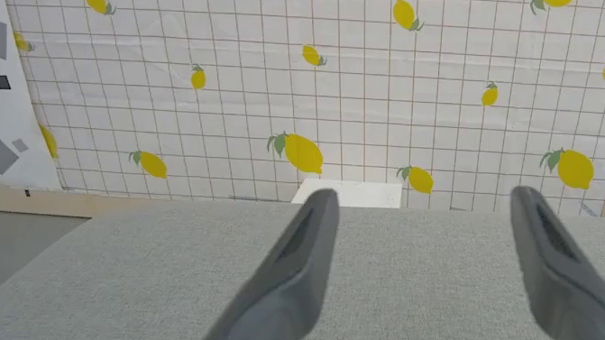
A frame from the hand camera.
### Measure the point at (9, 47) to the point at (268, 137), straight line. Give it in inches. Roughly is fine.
22 inches

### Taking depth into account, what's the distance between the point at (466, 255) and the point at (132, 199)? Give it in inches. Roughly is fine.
I get 38 inches.

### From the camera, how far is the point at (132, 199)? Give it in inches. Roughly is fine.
It's about 46 inches away.

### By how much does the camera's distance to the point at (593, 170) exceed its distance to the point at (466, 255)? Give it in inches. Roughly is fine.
19 inches.

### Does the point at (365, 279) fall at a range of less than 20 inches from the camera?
Yes.

